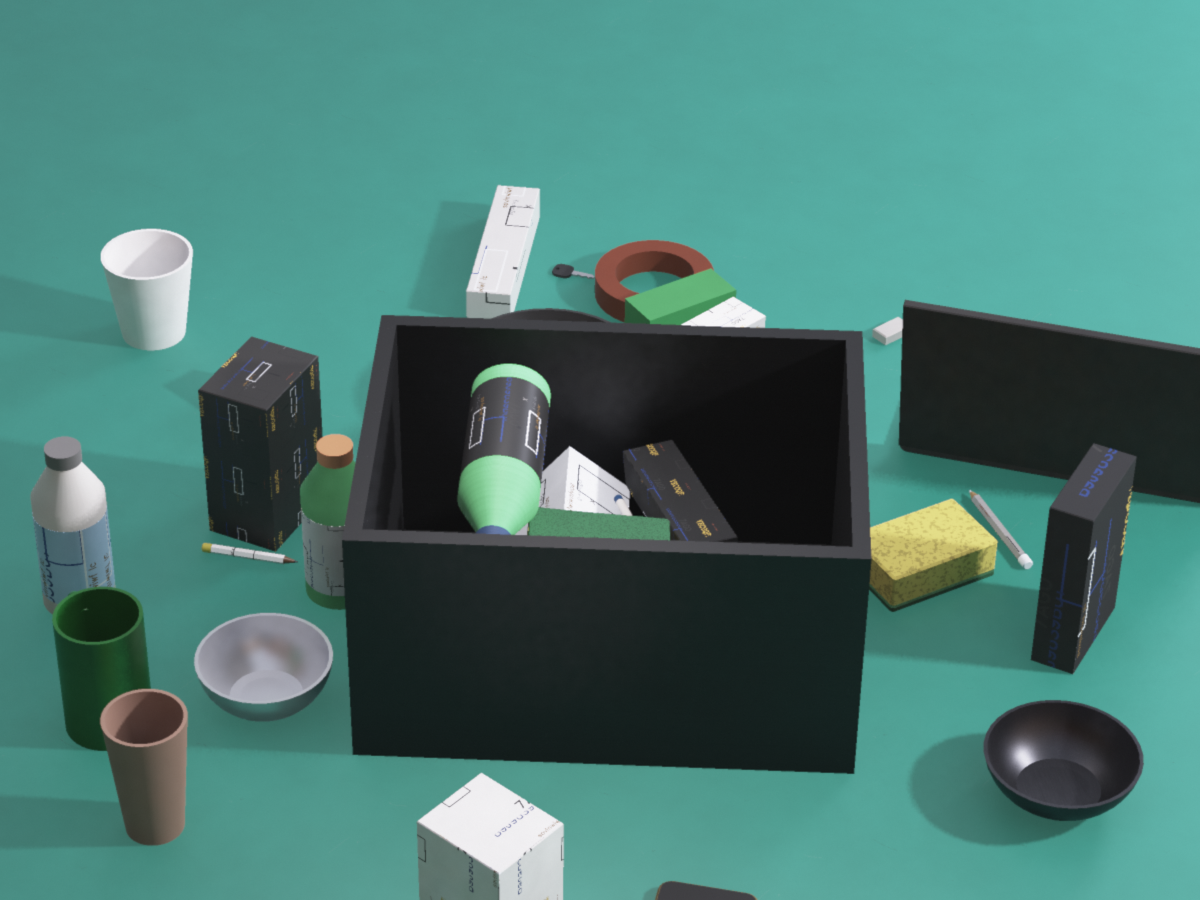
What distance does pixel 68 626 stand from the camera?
2488 millimetres

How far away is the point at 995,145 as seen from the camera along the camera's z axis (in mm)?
3248

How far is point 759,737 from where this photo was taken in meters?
2.467

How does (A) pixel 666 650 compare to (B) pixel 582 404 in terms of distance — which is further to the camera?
(B) pixel 582 404

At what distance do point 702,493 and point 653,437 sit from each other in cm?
11.6

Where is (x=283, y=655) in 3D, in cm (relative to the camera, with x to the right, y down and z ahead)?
(-26.0, 16.9, 257.2)

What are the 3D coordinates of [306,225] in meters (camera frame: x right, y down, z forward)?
(-0.292, -0.223, 3.113)

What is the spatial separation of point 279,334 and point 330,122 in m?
0.387

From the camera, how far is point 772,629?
7.871 ft

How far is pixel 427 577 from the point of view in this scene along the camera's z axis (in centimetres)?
238.3

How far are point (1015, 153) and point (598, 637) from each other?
103.4cm

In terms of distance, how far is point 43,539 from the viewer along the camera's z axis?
2582 mm

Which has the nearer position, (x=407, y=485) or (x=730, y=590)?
(x=730, y=590)

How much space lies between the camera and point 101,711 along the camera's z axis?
247.2 cm

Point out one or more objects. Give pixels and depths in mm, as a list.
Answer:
- cup (148, 762): 2350 mm
- bowl (1062, 759): 2495 mm

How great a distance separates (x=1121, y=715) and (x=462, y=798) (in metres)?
0.597

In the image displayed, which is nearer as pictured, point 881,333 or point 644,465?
point 644,465

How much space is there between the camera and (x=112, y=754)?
7.736 feet
